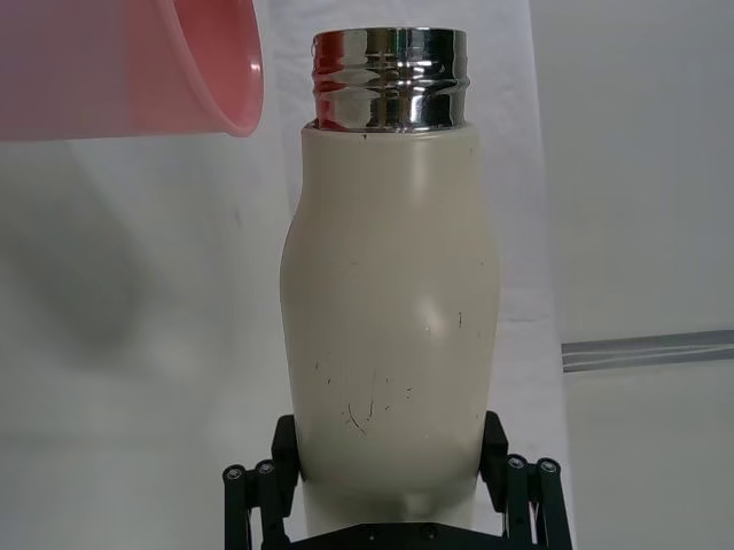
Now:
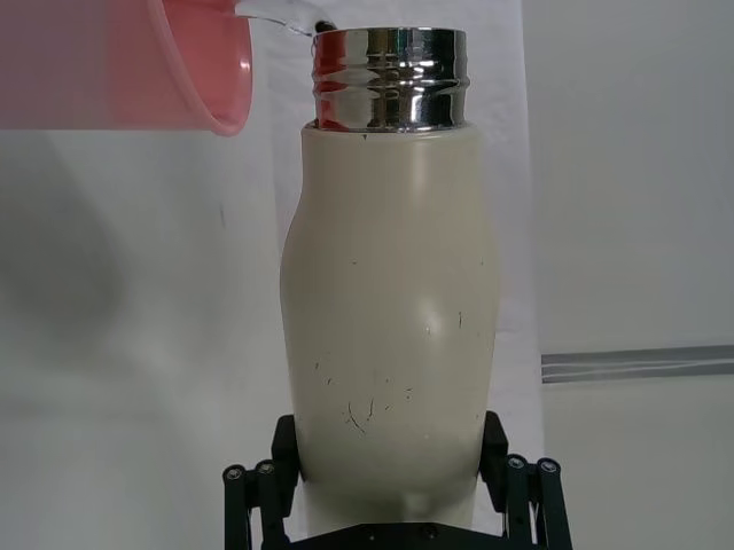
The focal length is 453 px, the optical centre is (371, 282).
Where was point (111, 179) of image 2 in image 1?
[130, 184]
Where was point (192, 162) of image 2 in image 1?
[206, 165]
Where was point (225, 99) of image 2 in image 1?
[238, 100]
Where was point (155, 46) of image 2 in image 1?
[170, 52]
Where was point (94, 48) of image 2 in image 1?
[113, 57]
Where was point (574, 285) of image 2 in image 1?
[591, 273]
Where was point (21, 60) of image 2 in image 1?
[45, 73]
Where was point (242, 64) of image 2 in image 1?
[252, 66]
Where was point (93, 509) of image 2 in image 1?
[126, 504]
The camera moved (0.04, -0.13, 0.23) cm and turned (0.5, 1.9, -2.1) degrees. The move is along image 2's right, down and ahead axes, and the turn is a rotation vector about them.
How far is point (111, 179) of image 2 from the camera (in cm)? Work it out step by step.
Match in image 1: (130, 184)
Lens distortion: small
With the camera's turn undone = (130, 184) rotated by (-0.5, -1.9, 2.1) degrees = (115, 177)
Shift in x = 115 - 111 = 4 px, too small to triangulate
Depth by eye ≈ 21.0 cm
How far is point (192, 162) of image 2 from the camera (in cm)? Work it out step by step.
Match in image 1: (206, 165)
Lens distortion: small
With the camera's turn undone = (206, 165) rotated by (-0.5, -1.9, 2.1) degrees = (194, 161)
Shift in x = 194 - 192 = 2 px, too small to triangulate
Depth by eye ≈ 29.8 cm
